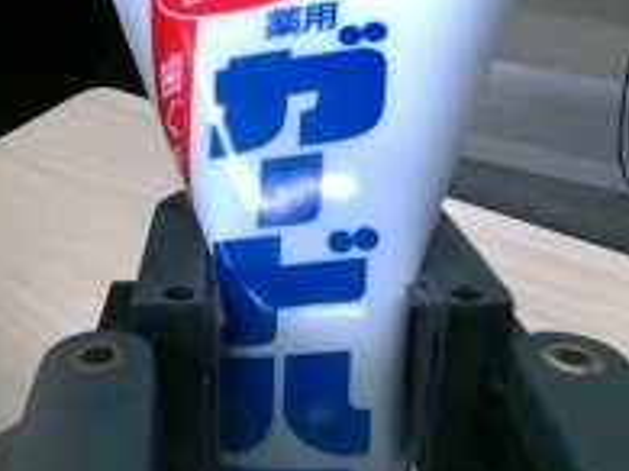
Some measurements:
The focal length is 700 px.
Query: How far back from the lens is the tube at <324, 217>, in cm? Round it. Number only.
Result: 8
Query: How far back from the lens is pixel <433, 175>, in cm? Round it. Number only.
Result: 8
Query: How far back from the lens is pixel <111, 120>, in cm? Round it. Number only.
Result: 59
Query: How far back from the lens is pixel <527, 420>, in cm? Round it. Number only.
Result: 7
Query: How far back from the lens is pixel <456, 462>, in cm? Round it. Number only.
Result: 8
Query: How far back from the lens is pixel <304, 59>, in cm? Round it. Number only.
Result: 8
